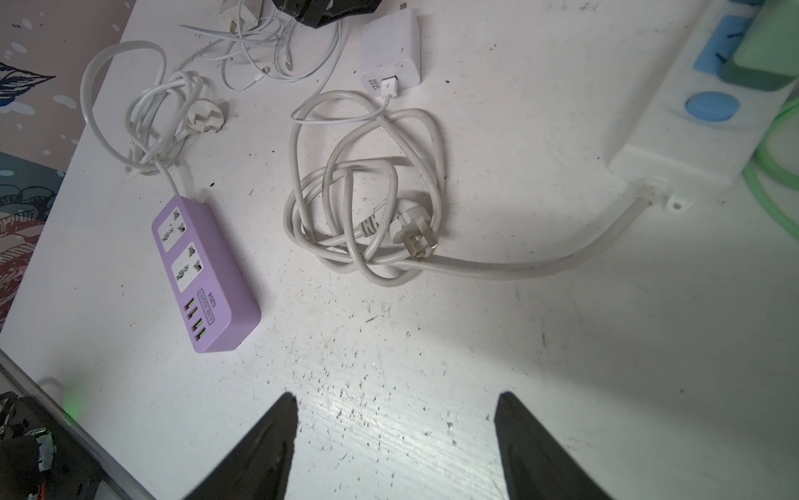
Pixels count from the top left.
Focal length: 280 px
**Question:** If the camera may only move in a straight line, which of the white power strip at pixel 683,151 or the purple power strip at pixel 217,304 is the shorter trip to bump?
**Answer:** the white power strip

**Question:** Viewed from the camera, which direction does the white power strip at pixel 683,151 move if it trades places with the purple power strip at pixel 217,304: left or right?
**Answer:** left

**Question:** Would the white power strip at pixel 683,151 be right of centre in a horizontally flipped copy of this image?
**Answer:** no

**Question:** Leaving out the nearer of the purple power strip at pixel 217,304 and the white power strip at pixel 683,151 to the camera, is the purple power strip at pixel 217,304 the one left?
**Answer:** yes

